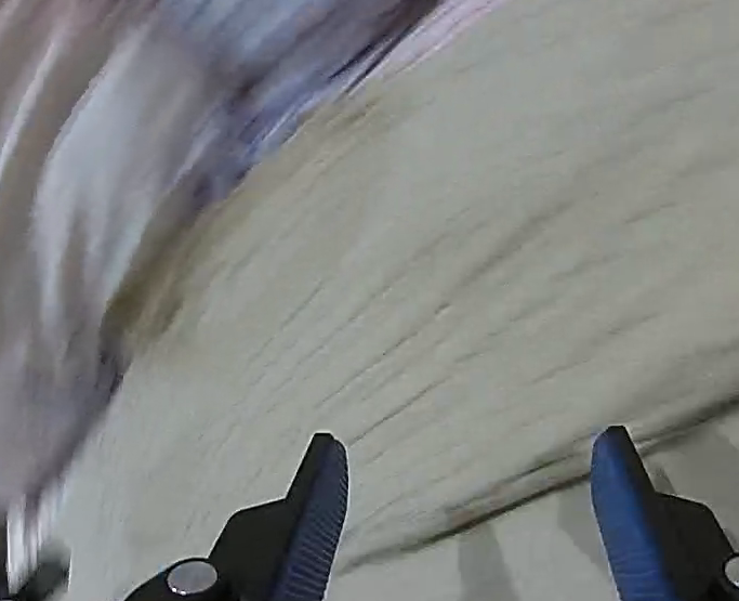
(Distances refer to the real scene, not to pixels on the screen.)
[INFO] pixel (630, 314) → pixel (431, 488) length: 2.9in
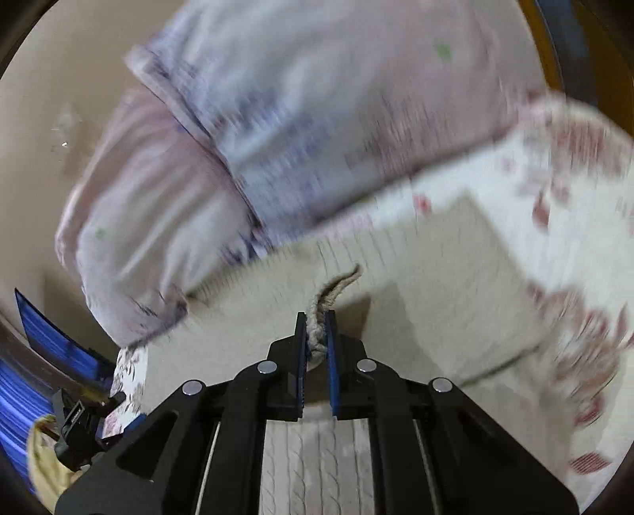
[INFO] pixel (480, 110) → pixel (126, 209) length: 19.0in
